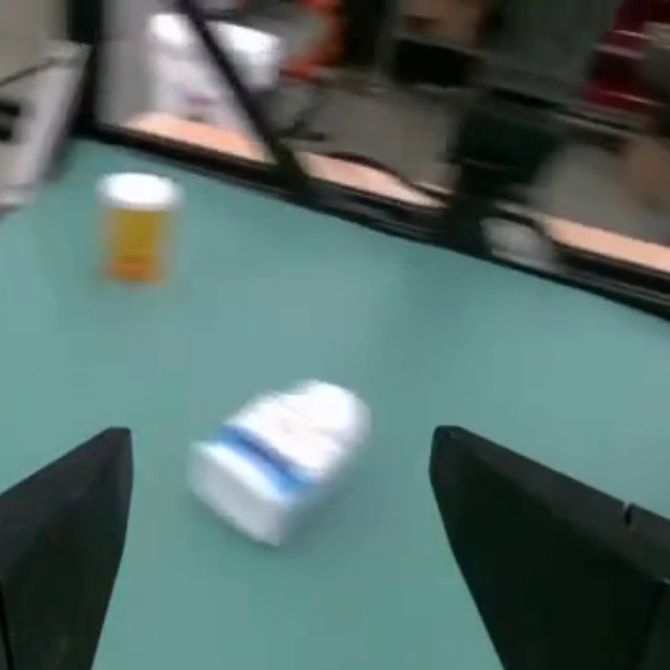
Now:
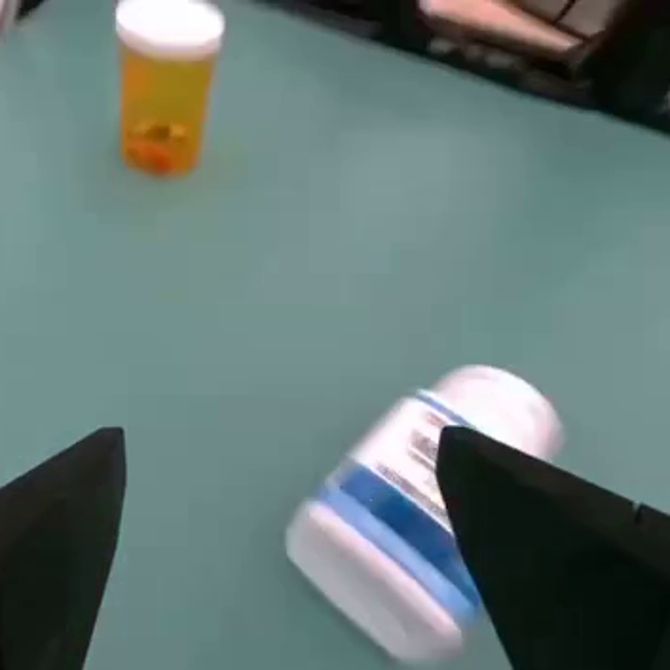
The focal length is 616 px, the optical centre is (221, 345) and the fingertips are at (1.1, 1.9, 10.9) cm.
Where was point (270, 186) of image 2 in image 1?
[209, 291]
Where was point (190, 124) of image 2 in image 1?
[155, 251]
